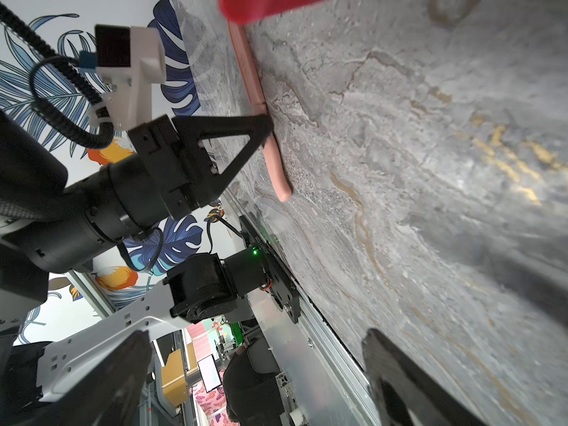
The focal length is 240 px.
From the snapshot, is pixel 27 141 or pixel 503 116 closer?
pixel 503 116

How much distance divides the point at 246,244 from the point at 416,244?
0.344 m

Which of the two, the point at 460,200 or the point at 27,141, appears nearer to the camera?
the point at 460,200

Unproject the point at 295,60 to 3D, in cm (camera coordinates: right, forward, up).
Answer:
(0.7, 15.1, 9.0)

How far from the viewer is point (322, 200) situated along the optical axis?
0.183 m

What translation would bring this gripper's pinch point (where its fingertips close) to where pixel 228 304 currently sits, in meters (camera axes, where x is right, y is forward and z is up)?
(-0.074, 0.255, -0.078)

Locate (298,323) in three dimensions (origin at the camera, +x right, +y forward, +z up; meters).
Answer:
(0.018, 0.355, -0.150)

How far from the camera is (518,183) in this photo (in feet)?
0.266

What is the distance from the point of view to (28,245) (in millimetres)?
160

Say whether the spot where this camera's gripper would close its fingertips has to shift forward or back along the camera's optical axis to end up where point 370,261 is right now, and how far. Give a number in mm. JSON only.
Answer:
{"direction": "forward", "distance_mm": 64}

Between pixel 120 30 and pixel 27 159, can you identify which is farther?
pixel 120 30

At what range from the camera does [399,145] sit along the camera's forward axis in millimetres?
111

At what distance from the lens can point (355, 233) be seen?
0.162 m

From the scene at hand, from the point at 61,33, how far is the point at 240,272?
48.2 centimetres

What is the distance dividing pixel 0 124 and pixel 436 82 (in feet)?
0.731

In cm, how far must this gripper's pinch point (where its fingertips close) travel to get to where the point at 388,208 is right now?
8.9

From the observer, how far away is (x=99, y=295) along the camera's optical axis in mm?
546

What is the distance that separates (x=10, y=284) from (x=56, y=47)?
0.420 meters

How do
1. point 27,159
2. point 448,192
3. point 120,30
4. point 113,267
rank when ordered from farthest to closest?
point 113,267 → point 120,30 → point 27,159 → point 448,192

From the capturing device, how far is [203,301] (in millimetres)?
329

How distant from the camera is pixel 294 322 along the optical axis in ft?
1.153

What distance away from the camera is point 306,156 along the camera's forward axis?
7.15 inches

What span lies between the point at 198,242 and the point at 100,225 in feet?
1.628

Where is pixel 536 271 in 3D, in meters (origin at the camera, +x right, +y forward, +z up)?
(0.079, 0.086, -0.017)

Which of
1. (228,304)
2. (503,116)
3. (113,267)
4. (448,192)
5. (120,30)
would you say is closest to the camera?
(503,116)

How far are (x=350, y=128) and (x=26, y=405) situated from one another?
0.448 m

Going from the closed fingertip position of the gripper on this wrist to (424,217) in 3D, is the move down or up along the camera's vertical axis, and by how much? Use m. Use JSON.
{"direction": "up", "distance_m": 0.047}
